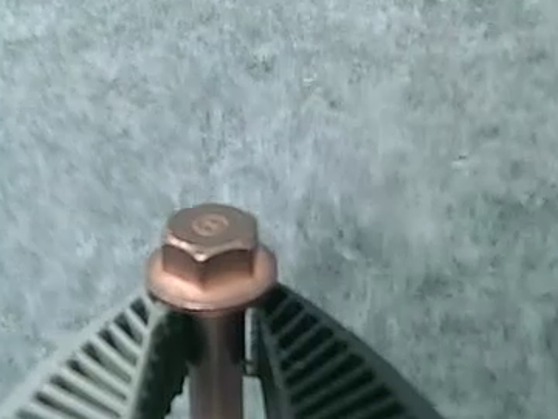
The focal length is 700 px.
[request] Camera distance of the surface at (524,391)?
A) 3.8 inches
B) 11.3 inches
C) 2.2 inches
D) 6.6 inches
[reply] D)
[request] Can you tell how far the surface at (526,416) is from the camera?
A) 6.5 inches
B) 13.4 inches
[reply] A)
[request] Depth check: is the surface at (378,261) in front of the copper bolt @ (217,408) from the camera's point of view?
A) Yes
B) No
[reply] B)
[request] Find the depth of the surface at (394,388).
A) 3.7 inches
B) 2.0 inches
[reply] A)
